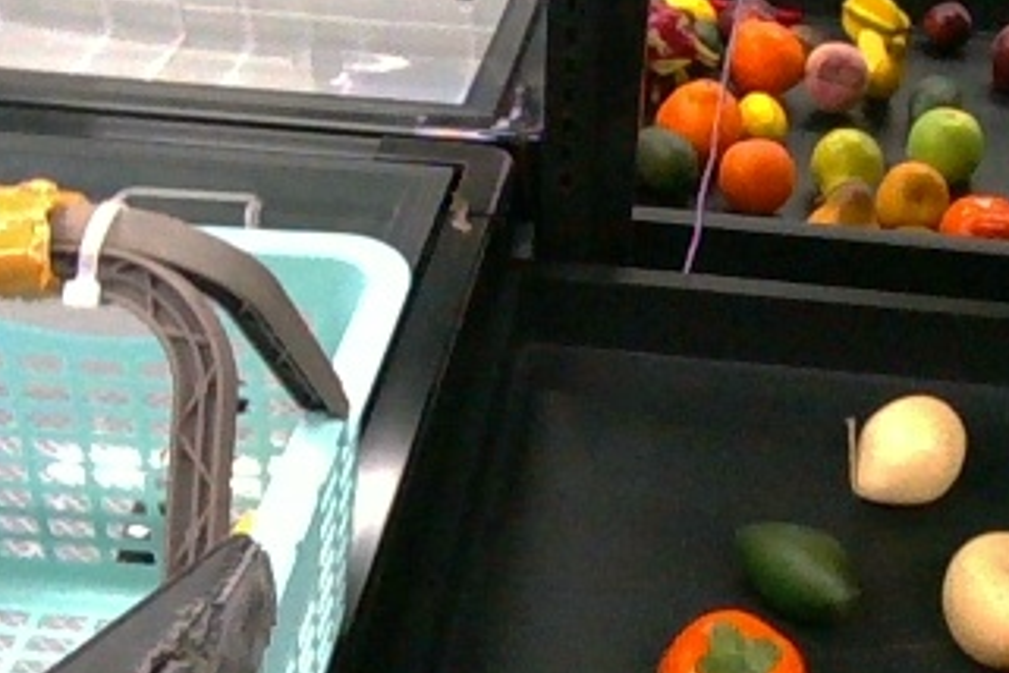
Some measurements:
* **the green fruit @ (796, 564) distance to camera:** 81.5 centimeters
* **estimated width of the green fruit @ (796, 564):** 6.4 centimeters
